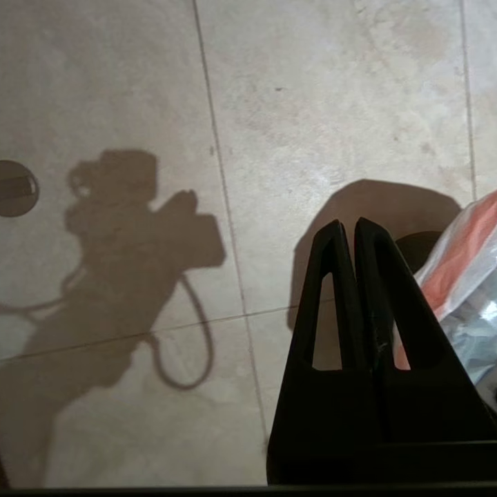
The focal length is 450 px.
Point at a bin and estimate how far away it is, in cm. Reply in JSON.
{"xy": [417, 247], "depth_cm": 56.1}
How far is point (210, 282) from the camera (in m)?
0.529
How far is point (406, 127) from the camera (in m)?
0.542
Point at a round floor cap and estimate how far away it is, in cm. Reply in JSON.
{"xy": [6, 188], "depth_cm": 47.4}
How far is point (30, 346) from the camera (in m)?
0.504
